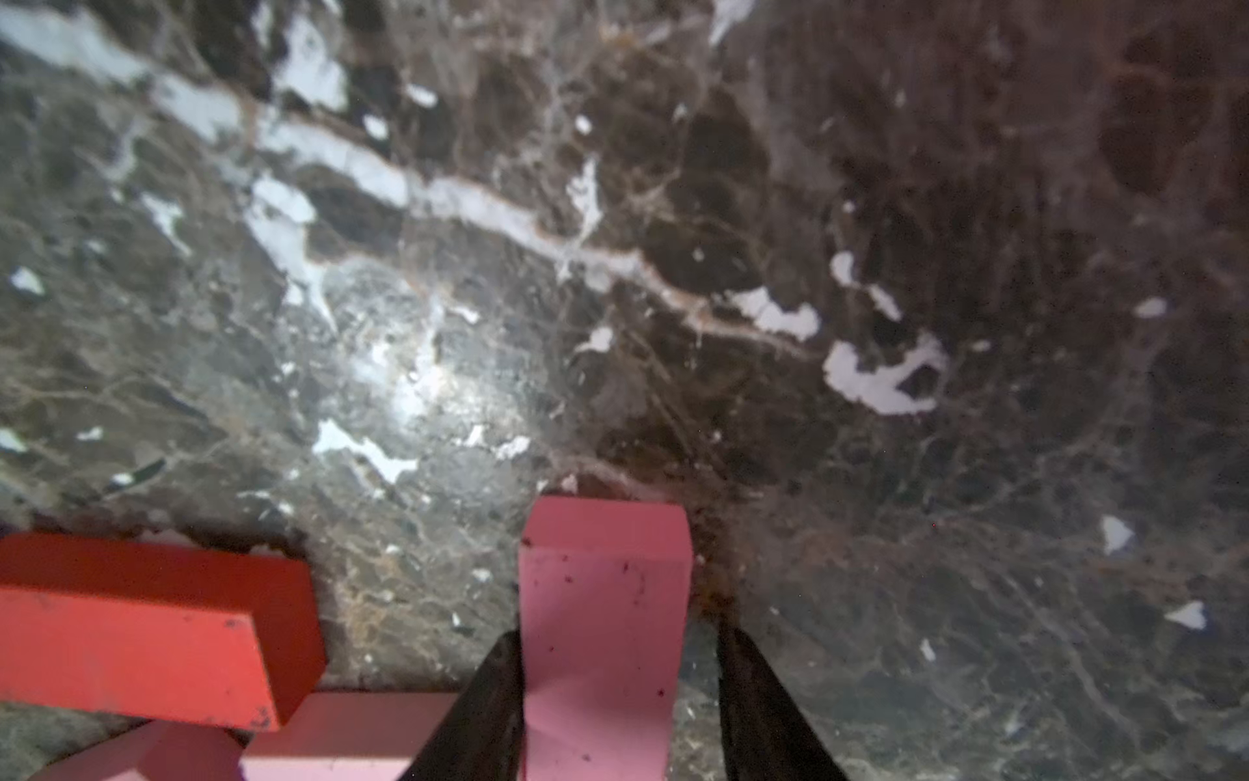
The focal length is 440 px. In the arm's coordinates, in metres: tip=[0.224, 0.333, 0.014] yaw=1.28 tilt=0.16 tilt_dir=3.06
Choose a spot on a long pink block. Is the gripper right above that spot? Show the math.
Long pink block: at (605, 554)
Going straight down, the gripper lands at: (621, 651)
Error right in the picture ≈ -0.002 m
Error up in the picture ≈ 0.033 m
Picture right, in the arm's axes = (cos(yaw), sin(yaw)) = (cos(1.28), sin(1.28)) = (0.287, 0.958)
Picture up, in the arm's axes = (-sin(yaw), cos(yaw)) = (-0.958, 0.287)
Move = error right × picture right + error up × picture up = -0.002 × (0.287, 0.958) + 0.033 × (-0.958, 0.287) = (-0.032, 0.008) m
Target = tip + move = (0.224, 0.333) + (-0.032, 0.008) = (0.192, 0.341) m
Distance to move = √((-0.032)² + 0.008²) = 0.033 m
Lined up (within 0.02 m)? 0.033 ≥ 0.02, so no
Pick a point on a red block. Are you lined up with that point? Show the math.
Red block: at (171, 632)
Going straight down, the gripper lands at: (621, 651)
Error right in the picture ≈ -0.083 m
Error up in the picture ≈ 0.014 m
Picture right, in the arm's axes = (cos(yaw), sin(yaw)) = (cos(1.28), sin(1.28)) = (0.287, 0.958)
Picture up, in the arm's axes = (-sin(yaw), cos(yaw)) = (-0.958, 0.287)
Move = error right × picture right + error up × picture up = -0.083 × (0.287, 0.958) + 0.014 × (-0.958, 0.287) = (-0.037, -0.075) m
Target = tip + move = (0.224, 0.333) + (-0.037, -0.075) = (0.187, 0.258) m
Distance to move = √((-0.037)² + (-0.075)²) = 0.084 m
Lined up (within 0.02 m)? 0.084 ≥ 0.02, so no
